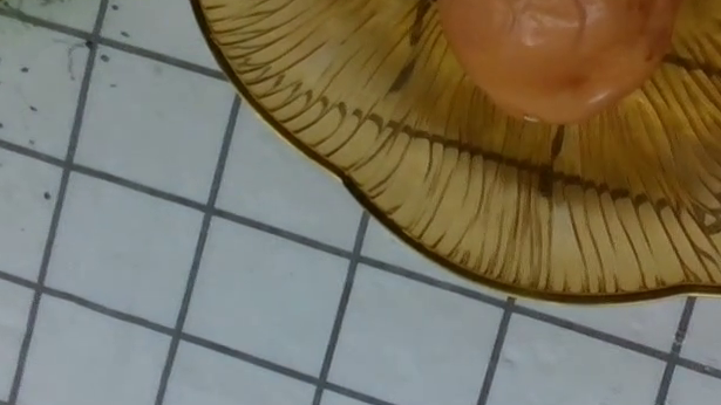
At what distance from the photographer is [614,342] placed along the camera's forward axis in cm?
29.8

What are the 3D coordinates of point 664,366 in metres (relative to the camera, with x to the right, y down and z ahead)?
(0.086, 0.047, 0.294)

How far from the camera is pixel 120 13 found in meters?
0.337

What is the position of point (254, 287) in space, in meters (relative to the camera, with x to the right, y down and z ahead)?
(-0.032, 0.026, 0.327)

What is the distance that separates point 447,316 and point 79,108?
0.435ft

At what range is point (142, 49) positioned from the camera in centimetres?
33.6

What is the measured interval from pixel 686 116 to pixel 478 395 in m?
0.099

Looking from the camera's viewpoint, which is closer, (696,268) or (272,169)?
(696,268)

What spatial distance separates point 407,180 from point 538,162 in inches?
1.58

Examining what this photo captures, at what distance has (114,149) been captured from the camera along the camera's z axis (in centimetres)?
33.9

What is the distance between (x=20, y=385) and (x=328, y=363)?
0.339 ft

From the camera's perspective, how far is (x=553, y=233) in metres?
0.288

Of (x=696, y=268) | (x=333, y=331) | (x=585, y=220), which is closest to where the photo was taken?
(x=696, y=268)

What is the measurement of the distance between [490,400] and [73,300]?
0.136 meters

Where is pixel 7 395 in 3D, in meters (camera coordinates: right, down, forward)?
(-0.113, 0.062, 0.349)

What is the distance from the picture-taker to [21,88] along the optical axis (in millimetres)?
347

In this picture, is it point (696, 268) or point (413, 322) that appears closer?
point (696, 268)

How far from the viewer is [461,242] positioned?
0.919ft

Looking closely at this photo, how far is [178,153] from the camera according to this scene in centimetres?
33.3

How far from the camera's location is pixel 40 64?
34.5cm

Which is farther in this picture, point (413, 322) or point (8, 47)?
point (8, 47)

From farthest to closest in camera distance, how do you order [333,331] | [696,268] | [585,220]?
[333,331], [585,220], [696,268]

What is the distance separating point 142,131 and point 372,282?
8.6 cm
